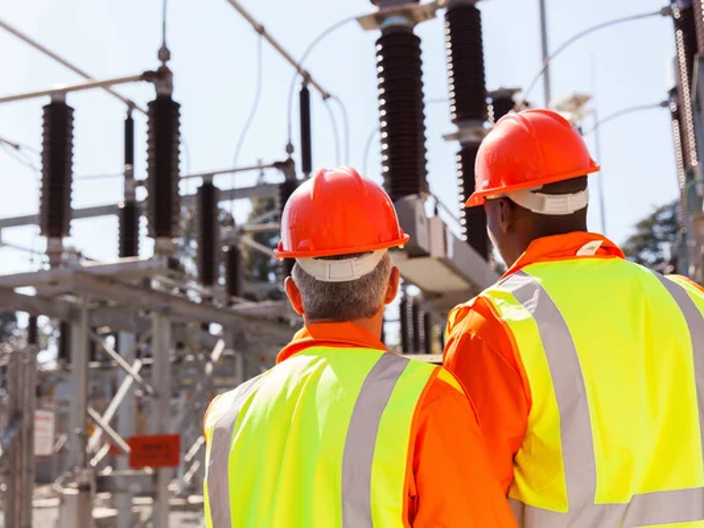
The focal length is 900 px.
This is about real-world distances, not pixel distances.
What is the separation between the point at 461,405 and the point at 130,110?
7.71 m

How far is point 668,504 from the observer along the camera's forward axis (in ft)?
5.70

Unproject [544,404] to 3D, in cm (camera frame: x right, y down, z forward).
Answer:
(38, 27, 176)

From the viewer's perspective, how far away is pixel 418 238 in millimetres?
4203

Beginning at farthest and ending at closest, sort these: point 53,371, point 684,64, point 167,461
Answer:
point 53,371
point 167,461
point 684,64

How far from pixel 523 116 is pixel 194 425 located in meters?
12.6

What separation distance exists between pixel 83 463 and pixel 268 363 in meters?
5.05

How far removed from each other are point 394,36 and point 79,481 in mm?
4437

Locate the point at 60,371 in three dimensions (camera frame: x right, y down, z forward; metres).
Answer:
(-4.27, 1.57, 13.25)

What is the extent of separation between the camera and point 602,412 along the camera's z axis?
175 centimetres

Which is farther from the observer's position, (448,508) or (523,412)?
(523,412)

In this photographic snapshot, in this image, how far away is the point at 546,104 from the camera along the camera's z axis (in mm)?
7036

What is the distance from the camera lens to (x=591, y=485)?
5.61 feet

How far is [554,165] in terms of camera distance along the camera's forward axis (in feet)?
6.65

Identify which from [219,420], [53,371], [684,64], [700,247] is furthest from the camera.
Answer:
[53,371]

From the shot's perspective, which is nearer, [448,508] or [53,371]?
[448,508]

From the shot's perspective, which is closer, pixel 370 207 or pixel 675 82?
pixel 370 207

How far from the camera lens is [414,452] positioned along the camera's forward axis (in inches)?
56.2

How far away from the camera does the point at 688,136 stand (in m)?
6.68

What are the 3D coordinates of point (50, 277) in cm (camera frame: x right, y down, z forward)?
(-216, 10, 649)

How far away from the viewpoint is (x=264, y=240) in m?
37.5

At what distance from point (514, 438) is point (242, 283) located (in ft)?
31.3

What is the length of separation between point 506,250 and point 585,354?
1.22 ft
